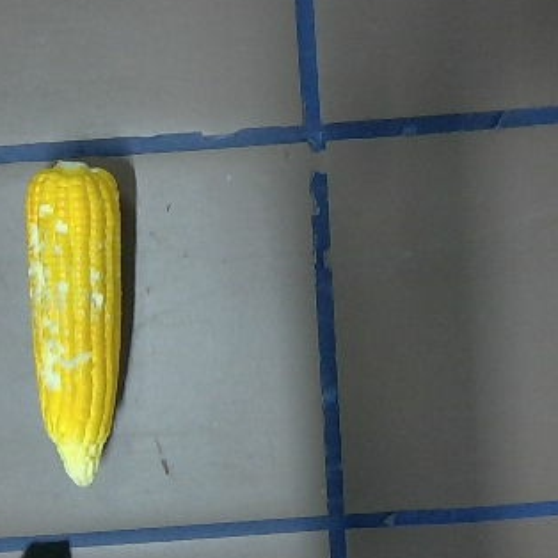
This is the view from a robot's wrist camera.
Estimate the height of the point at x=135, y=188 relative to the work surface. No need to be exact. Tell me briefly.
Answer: Its height is 0 inches.
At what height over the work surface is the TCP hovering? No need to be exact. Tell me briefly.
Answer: The drop is 12 inches.
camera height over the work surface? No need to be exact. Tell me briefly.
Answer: The camera is at 18 inches.
